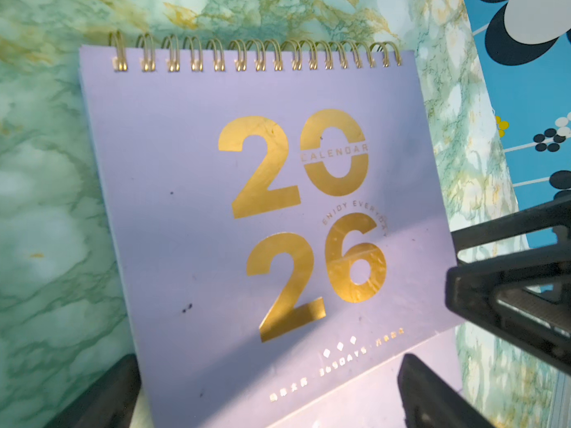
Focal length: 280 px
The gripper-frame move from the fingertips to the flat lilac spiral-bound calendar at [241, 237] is 0.9 centimeters to the left, 3.2 centimeters up and 2.9 centimeters forward.
